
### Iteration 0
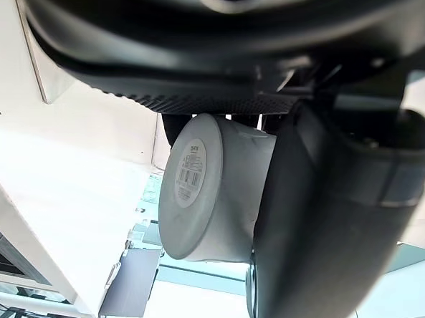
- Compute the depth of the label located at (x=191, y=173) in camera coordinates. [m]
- The z-distance from the camera to the label located at (x=191, y=173) is 0.098 m.

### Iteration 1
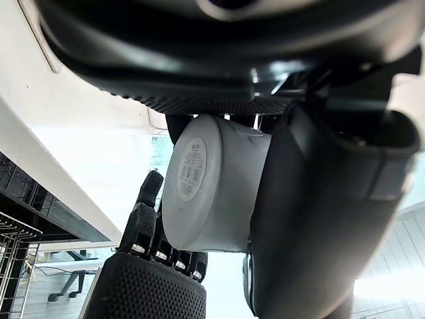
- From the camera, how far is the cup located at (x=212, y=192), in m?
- Relative to the camera, the cup located at (x=212, y=192) sits at a depth of 0.077 m.
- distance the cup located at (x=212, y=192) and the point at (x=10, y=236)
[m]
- Measured in 3D, the distance from the cup located at (x=212, y=192) to the point at (x=10, y=236) is 0.689 m.
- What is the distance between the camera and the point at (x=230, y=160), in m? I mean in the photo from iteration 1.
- The depth of the point at (x=230, y=160) is 0.079 m.

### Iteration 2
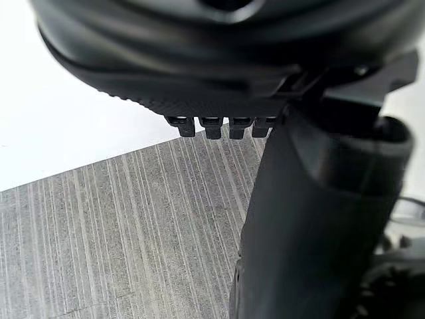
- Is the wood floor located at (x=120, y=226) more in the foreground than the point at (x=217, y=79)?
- Nope
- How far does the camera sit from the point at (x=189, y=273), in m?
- The depth of the point at (x=189, y=273) is 0.569 m.
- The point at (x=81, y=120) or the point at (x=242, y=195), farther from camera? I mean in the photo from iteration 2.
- Comparing the point at (x=81, y=120) with the point at (x=242, y=195), the object at greater depth is the point at (x=242, y=195).
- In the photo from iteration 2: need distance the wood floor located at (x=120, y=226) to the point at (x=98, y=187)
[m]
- Measured point to point, the wood floor located at (x=120, y=226) and the point at (x=98, y=187) are 0.150 m apart.

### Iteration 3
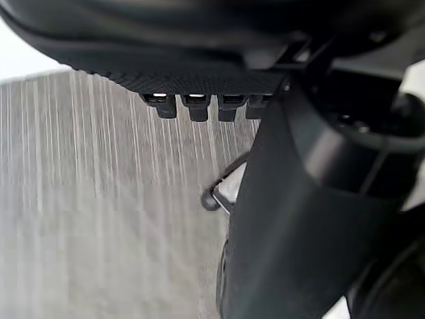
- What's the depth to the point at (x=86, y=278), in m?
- The point at (x=86, y=278) sits 0.604 m from the camera.
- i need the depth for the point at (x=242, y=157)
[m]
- From the look of it, the point at (x=242, y=157) is 0.610 m from the camera.
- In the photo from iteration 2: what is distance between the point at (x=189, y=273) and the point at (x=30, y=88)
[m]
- A string stretched from the point at (x=189, y=273) to the point at (x=30, y=88) would measure 0.549 m.

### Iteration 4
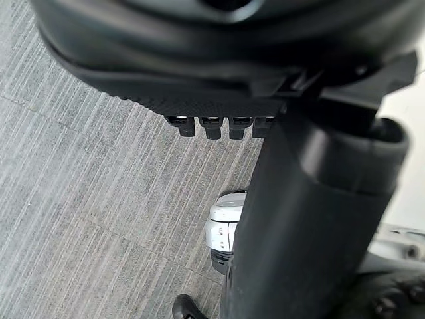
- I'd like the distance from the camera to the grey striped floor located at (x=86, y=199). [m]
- From the look of it, the grey striped floor located at (x=86, y=199) is 0.611 m from the camera.
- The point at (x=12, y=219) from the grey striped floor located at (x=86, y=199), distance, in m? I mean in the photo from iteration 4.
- Taking depth into account, the point at (x=12, y=219) and the grey striped floor located at (x=86, y=199) are 0.242 m apart.
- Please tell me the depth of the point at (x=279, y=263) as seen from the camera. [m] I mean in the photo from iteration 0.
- The camera's distance to the point at (x=279, y=263) comes out to 0.060 m.
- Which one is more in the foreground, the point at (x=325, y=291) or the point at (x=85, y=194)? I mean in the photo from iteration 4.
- Between the point at (x=325, y=291) and the point at (x=85, y=194), the one more in the foreground is the point at (x=325, y=291).
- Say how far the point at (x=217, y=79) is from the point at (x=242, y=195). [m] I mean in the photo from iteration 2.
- The vector from the point at (x=217, y=79) to the point at (x=242, y=195) has a length of 0.574 m.
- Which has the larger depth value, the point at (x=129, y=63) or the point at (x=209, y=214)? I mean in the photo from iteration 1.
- Of the two, the point at (x=129, y=63) and the point at (x=209, y=214), the farther is the point at (x=209, y=214).
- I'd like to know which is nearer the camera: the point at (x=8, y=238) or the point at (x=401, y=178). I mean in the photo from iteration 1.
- Weighing the point at (x=8, y=238) against the point at (x=401, y=178) for camera distance, the nearer is the point at (x=401, y=178).
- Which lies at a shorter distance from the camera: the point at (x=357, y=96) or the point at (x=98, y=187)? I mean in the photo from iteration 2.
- Of the point at (x=357, y=96) and the point at (x=98, y=187), nearest the camera position is the point at (x=357, y=96).
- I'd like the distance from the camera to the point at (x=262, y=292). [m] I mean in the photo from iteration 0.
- The estimated depth of the point at (x=262, y=292) from the camera is 0.070 m.
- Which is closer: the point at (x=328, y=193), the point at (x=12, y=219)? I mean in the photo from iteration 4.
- When the point at (x=328, y=193) and the point at (x=12, y=219) are compared by distance to the camera, the closer is the point at (x=328, y=193).
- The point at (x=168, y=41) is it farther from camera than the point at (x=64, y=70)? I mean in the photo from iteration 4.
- Nope
